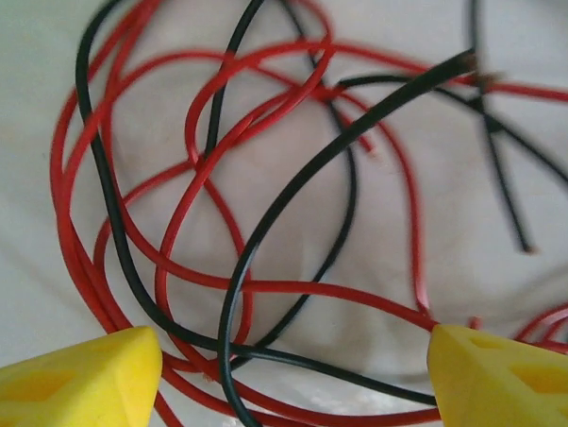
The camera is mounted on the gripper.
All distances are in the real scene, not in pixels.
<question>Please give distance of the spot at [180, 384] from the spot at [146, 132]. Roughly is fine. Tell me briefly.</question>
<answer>approx 0.08 m</answer>
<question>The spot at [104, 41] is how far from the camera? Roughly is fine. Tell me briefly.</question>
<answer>It's 0.12 m away.</answer>
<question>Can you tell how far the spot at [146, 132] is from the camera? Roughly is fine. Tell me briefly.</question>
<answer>Depth: 0.12 m.</answer>
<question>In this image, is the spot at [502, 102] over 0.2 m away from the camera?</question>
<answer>No.</answer>
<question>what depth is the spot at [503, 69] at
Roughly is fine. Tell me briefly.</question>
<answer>Its depth is about 0.13 m.</answer>
